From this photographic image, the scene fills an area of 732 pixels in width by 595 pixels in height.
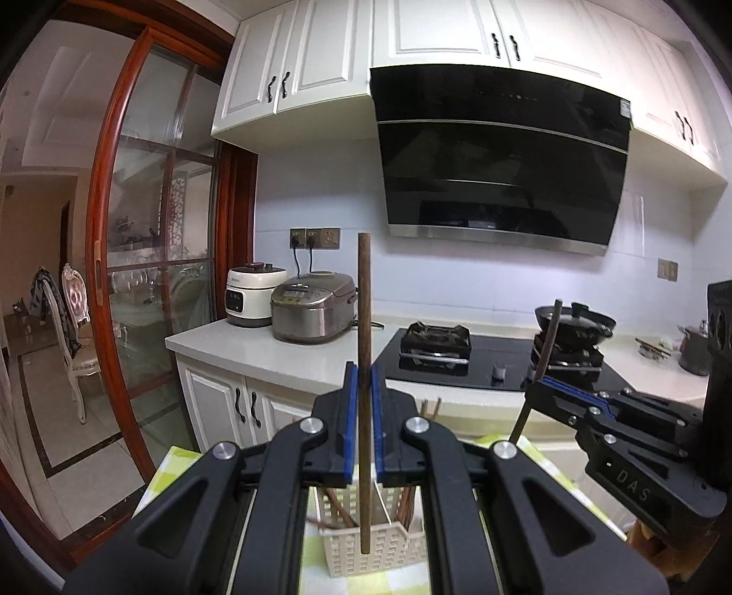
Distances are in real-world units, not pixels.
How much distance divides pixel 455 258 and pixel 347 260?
0.463 meters

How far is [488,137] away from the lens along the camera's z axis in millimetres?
722

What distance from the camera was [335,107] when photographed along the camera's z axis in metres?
0.816

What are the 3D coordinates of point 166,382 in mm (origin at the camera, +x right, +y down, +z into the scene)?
(-907, 371, 1022)

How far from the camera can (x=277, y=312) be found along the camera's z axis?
924mm

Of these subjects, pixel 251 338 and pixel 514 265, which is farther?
pixel 514 265

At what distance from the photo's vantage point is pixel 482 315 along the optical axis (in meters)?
1.099

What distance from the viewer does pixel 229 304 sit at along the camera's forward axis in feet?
3.461

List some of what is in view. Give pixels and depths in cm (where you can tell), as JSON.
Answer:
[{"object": "wok", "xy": [574, 321], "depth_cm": 69.3}, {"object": "upright brown chopstick", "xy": [365, 293], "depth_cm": 12.0}, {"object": "white slotted basket", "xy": [380, 549]}, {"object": "wood-framed glass door", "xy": [156, 275]}, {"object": "white counter", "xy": [275, 353], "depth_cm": 84.1}, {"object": "black hob", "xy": [458, 362], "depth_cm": 77.5}]

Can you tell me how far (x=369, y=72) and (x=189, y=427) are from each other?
1722mm

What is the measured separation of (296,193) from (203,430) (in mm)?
1138

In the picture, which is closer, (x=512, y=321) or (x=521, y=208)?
(x=521, y=208)

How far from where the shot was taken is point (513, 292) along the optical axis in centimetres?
104.4

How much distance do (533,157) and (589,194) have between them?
0.855 ft

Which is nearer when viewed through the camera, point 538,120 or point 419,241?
point 538,120

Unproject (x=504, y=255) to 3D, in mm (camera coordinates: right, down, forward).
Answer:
(561, -186, 1031)

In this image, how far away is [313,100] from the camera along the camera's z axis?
780mm

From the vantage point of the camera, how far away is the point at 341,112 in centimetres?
85.4
